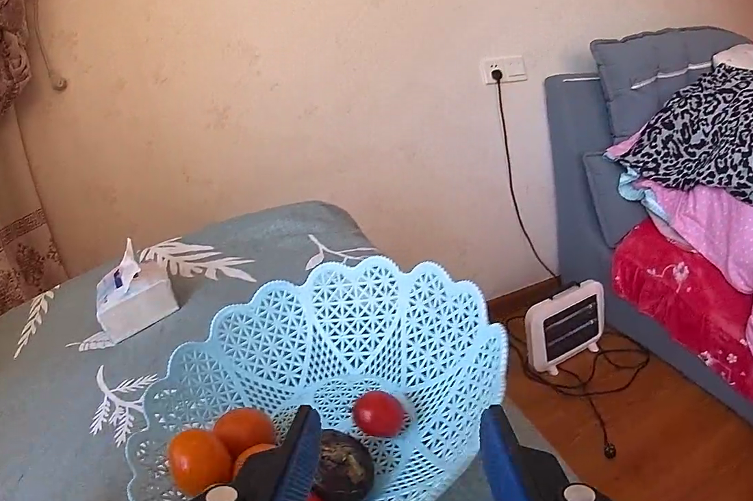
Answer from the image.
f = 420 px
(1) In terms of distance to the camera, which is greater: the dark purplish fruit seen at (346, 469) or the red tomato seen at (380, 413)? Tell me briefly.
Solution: the red tomato
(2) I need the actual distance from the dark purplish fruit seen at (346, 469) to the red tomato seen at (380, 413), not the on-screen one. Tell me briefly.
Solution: Roughly 4.1 cm.
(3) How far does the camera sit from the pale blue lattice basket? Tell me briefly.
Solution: 29.4 cm or so.
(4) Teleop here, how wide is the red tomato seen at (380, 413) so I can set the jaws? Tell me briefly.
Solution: Best guess: 2.8 cm.
